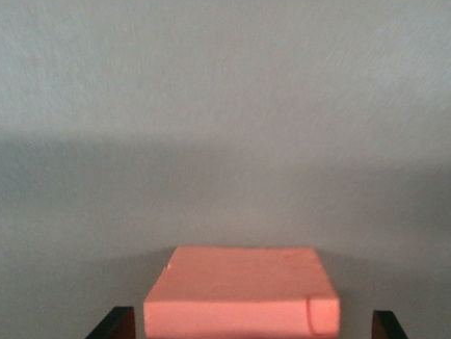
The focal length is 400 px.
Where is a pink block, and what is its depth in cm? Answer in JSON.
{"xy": [242, 319], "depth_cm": 12.8}
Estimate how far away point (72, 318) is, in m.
0.19
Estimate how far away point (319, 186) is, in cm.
18.4
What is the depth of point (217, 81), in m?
0.18
